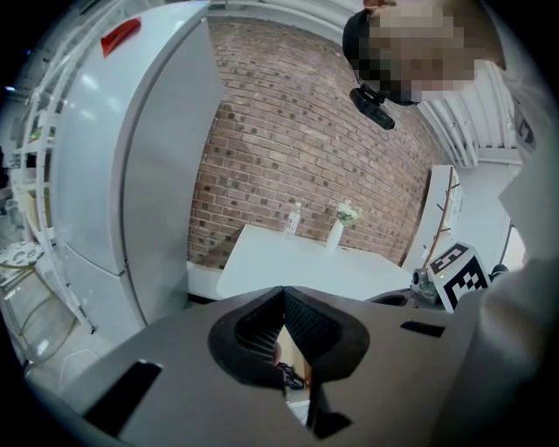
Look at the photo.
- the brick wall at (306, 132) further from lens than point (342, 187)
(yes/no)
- no
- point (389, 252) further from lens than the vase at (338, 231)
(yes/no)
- yes
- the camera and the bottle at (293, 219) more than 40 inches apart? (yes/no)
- no
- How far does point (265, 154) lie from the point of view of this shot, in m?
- It's about 0.734 metres away.
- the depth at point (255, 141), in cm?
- It's 70.5 centimetres away.
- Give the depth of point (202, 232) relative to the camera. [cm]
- About 79.0 centimetres from the camera.
